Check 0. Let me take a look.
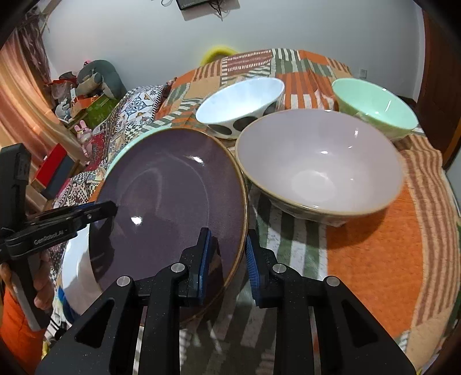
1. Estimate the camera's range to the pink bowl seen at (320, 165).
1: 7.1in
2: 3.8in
1: 7.1in
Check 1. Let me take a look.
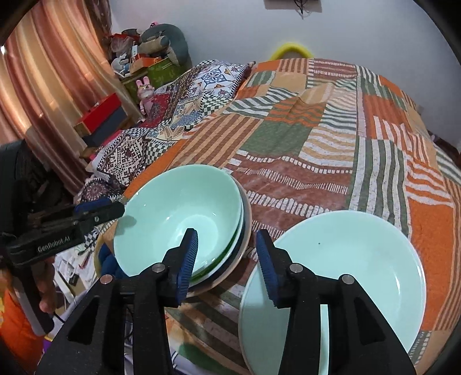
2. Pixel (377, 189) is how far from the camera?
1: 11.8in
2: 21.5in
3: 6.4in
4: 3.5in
3: 6.4in
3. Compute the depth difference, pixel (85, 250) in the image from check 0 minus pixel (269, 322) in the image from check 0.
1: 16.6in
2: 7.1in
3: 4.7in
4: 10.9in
3: 4.7in
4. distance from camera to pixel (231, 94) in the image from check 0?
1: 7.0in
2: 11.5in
2: 11.5in
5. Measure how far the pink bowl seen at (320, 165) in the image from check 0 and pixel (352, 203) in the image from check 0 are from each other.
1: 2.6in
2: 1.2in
1: 2.6in
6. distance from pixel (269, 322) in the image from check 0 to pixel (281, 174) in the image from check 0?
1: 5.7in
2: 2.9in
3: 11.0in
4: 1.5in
1: 5.7in
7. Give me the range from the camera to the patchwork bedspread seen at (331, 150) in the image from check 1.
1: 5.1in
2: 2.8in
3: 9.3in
3: 9.3in
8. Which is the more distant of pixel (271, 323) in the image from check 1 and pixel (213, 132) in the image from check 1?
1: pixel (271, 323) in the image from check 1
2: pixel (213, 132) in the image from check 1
2: pixel (213, 132) in the image from check 1
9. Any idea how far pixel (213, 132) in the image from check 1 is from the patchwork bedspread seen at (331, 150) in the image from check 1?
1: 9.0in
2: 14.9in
1: 9.0in
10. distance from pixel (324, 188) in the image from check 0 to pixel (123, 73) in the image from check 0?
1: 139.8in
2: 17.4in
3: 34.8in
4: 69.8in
4: 69.8in
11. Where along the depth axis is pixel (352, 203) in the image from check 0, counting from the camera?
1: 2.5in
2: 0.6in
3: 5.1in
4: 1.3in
3: 5.1in
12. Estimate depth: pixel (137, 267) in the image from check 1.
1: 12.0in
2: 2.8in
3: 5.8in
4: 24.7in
3: 5.8in
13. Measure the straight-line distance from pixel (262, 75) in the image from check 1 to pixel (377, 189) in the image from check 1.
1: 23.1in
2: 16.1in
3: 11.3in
1: 23.1in
